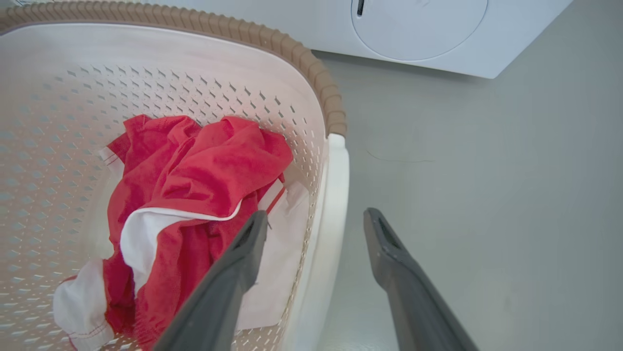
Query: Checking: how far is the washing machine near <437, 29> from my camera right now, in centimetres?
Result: It's 23.6 centimetres away.
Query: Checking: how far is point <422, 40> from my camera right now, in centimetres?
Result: It's 25.2 centimetres away.
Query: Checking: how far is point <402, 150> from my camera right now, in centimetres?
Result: It's 27.5 centimetres away.
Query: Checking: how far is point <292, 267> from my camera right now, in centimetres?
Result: It's 19.1 centimetres away.
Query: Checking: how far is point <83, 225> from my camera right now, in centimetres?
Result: It's 23.0 centimetres away.
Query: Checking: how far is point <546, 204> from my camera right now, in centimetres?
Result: It's 24.8 centimetres away.
